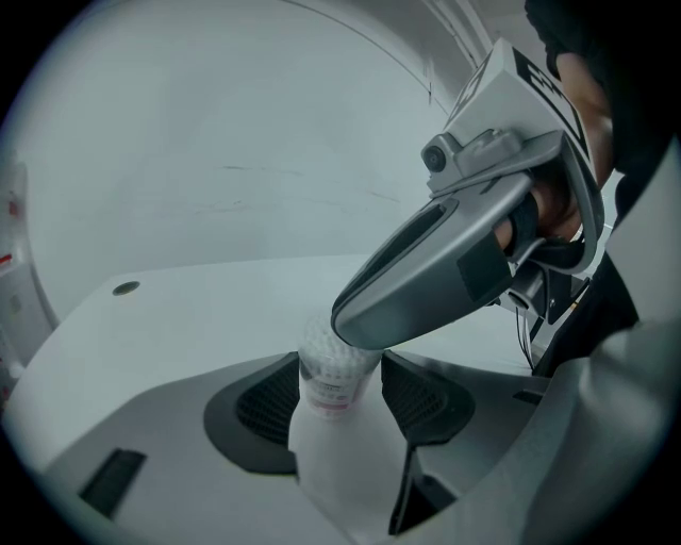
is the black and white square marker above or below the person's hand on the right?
above
The container @ [332, 366] is how far from point [404, 172]? Reply in plain English.
The estimated distance from the container @ [332, 366] to point [404, 172] is 116.1cm.
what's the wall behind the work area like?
it's a plain pale wall with a few dark scuff marks.
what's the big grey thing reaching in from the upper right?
it's a grey hand-held gripper device with a person's hand in it.
Compute the depth of point [233, 266] in camera coordinates. Reply in plain English.
The distance from the camera to point [233, 266] is 38.9cm.
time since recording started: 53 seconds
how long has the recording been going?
53 seconds
The container @ [332, 366]: more than 4cm from the lens or not?
yes
